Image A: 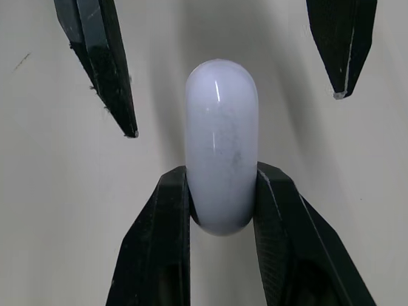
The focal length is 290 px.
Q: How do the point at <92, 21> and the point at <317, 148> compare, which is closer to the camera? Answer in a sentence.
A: The point at <92, 21> is closest.
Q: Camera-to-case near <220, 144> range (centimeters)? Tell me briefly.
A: 7.5 centimeters, roughly.
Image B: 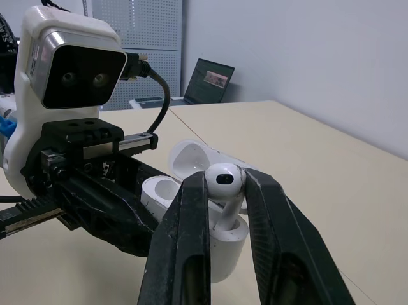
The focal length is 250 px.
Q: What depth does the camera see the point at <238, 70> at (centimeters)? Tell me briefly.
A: Around 109.6 centimeters.
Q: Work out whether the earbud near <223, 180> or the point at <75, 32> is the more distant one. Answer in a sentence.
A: It's the point at <75, 32>.
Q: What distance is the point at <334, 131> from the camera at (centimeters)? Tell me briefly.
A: 68.8 centimeters from the camera.
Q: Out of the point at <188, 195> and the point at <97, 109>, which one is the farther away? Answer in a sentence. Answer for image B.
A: The point at <97, 109> is further away.
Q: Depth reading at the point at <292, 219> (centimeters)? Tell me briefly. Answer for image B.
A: Somewhere near 6.7 centimeters.
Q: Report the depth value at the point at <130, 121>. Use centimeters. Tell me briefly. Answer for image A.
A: About 8.8 centimeters from the camera.
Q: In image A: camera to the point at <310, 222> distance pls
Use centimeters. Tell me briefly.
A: Roughly 6.6 centimeters.
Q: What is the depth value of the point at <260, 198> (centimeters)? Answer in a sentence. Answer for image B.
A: It's roughly 7.5 centimeters from the lens.
